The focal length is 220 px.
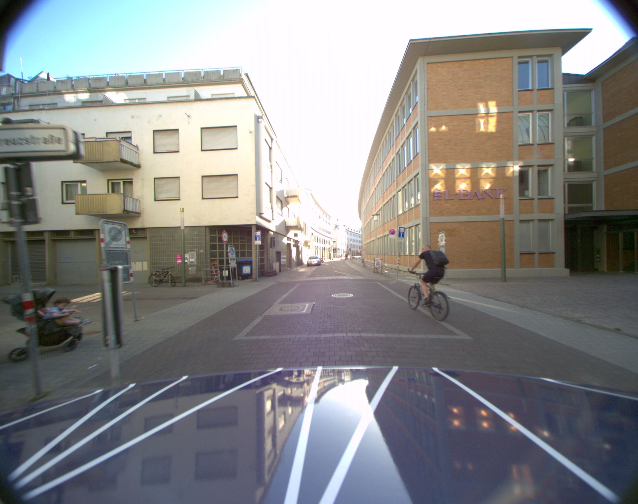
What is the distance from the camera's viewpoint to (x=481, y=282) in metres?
12.3

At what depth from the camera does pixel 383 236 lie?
78.4ft

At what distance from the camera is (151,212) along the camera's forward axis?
571 inches

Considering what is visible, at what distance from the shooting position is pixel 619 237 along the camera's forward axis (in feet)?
47.7

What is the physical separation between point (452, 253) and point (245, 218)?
42.1 feet

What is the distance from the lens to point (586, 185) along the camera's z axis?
16.0 meters

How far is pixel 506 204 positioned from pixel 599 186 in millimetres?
8804

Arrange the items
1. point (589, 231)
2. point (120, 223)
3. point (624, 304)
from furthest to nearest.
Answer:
point (589, 231), point (120, 223), point (624, 304)

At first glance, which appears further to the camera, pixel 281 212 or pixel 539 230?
pixel 281 212

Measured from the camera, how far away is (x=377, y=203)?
27.5m

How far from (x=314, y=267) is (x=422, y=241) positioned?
1623 cm

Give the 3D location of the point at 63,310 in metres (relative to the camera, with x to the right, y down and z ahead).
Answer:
(-4.58, 1.00, 3.99)

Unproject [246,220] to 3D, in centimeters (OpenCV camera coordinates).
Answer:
(-466, -211, 1410)

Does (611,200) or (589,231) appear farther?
(589,231)

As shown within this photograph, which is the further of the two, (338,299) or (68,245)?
(68,245)

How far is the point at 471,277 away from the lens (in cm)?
1317

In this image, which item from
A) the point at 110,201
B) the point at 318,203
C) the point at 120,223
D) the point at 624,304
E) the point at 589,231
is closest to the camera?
the point at 624,304

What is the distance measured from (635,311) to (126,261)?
23647 mm

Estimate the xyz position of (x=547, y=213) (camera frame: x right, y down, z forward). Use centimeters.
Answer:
(1334, -242, 1318)

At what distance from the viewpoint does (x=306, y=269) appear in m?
24.8

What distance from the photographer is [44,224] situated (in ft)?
49.1

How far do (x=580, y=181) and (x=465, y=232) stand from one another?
1057 cm

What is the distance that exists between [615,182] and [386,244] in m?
15.7
